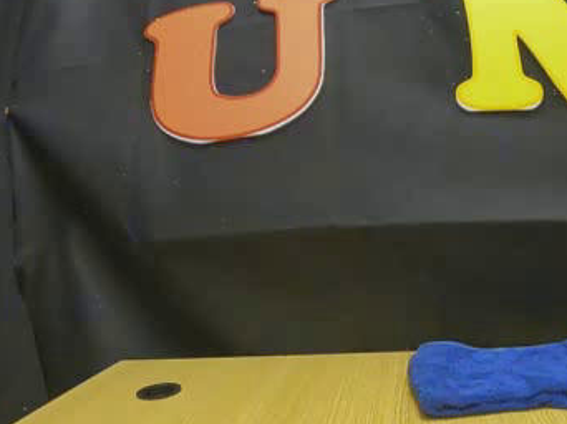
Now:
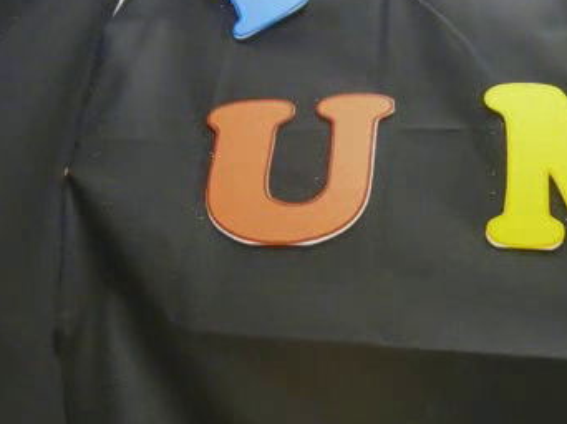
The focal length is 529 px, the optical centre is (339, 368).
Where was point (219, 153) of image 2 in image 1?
[160, 61]
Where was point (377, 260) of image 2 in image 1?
[341, 140]
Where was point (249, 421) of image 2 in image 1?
[226, 329]
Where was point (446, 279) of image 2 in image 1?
[420, 150]
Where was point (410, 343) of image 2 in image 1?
[388, 224]
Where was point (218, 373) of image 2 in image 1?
[188, 285]
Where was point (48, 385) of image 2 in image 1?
[20, 327]
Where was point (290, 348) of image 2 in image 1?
[260, 246]
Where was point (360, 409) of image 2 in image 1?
[344, 303]
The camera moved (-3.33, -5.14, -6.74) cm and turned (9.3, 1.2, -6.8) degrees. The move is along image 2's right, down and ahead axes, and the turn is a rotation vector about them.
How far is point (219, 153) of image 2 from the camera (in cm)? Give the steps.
Match in image 1: (160, 61)
Lens distortion: too large to triangulate
Depth by eye ≈ 82.7 cm
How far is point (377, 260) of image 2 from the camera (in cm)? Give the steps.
Match in image 1: (341, 140)
Lens distortion: too large to triangulate
Depth by eye ≈ 75.4 cm
